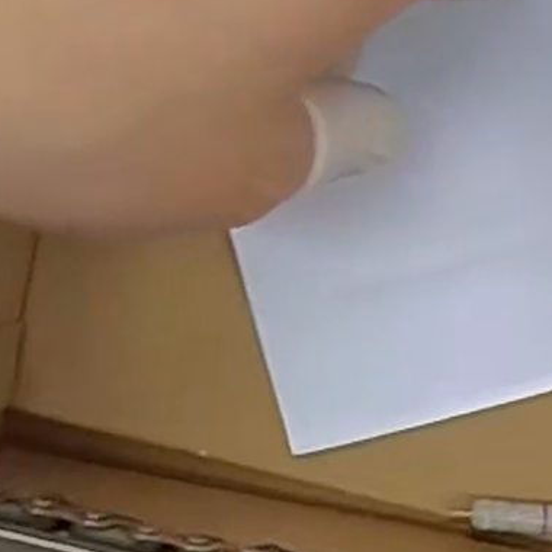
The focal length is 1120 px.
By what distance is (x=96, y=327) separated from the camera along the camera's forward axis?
0.875ft

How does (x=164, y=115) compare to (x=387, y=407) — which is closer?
(x=164, y=115)

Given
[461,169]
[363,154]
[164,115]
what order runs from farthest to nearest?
[461,169], [363,154], [164,115]

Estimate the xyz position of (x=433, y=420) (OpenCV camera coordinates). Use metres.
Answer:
(0.038, 0.035, 0.269)

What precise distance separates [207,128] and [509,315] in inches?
5.18

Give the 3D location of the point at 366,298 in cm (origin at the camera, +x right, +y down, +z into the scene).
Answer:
(2.2, 0.5, 26.6)

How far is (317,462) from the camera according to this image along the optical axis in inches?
10.67

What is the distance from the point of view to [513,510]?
10.57 inches

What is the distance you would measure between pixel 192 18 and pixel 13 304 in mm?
128

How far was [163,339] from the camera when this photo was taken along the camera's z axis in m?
0.267

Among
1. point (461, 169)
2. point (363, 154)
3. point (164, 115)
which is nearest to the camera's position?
point (164, 115)

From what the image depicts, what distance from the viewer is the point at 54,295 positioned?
26.6cm

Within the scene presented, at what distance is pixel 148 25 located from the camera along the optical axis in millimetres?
146

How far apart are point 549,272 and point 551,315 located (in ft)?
0.035

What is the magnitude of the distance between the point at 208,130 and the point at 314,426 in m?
0.127

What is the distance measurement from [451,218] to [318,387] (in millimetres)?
51

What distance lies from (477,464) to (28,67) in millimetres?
171

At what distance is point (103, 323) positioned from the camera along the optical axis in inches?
10.48

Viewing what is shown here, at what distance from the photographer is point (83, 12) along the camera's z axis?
14.1 cm

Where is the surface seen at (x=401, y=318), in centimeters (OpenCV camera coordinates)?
(3.0, 1.0, 26.7)

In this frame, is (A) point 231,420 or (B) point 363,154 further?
(A) point 231,420

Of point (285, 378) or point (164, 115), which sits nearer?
point (164, 115)

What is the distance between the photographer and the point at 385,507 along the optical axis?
0.271 metres
